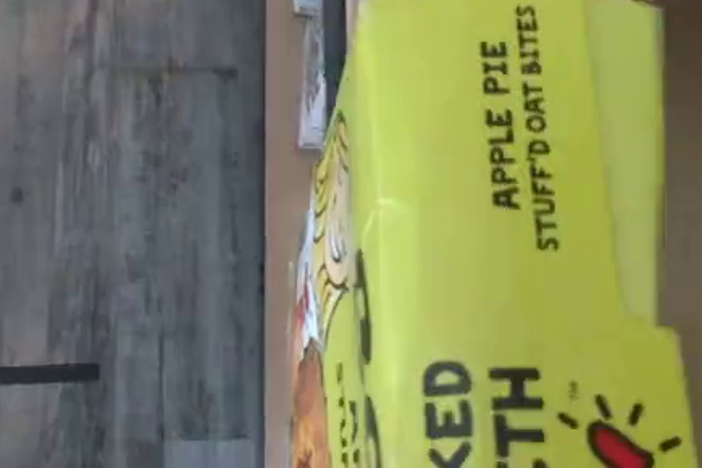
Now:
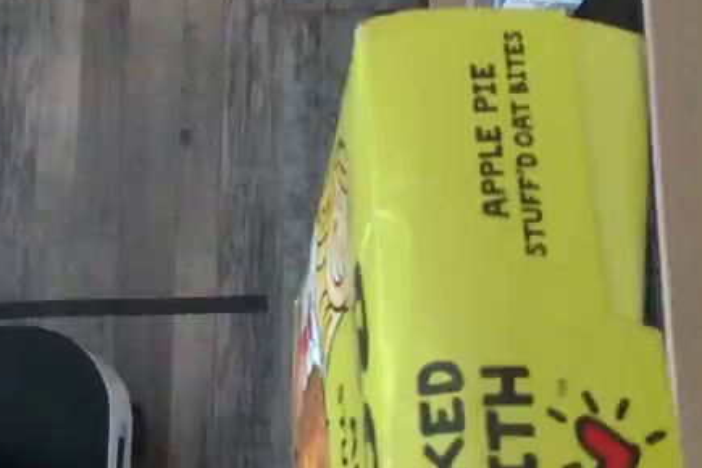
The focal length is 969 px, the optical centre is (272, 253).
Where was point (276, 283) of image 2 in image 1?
[110, 349]
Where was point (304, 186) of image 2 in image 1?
[142, 248]
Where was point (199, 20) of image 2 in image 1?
[34, 74]
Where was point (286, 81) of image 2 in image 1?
[124, 139]
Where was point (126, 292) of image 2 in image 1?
out of view
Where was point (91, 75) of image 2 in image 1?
out of view
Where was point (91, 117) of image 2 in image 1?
out of view
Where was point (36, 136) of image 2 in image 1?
out of view
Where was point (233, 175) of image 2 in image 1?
[66, 236]
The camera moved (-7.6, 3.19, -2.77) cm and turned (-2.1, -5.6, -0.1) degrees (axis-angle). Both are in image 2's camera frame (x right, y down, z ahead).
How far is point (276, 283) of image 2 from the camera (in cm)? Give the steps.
Same point in image 1: (110, 349)
Lens distortion: small
With the camera's turn undone = (110, 349) rotated by (2.1, 5.6, 0.1) degrees = (206, 312)
Shift in x = 206 - 276 = -70 px
Pixels from centre = 206 - 272 = -66 px
Depth = (focal length * move right - pixels from centre * move ahead) / shift = (969 * (-7.6) - (-66) * (-2.77)) / (-70) = (-7364.4 - 182.82) / (-70) = -7547.22 / (-70) = 107.8 cm
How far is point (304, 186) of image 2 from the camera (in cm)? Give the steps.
Same point in image 1: (142, 248)
Lens distortion: small
With the camera's turn undone = (142, 248) rotated by (2.1, 5.6, 0.1) degrees = (237, 212)
Shift in x = 237 - 304 = -67 px
Pixels from centre = 237 - 272 = -35 px
Depth = (focal length * move right - pixels from centre * move ahead) / shift = (969 * (-7.6) - (-35) * (-2.77)) / (-67) = (-7364.4 - 96.95) / (-67) = -7461.35 / (-67) = 111.4 cm
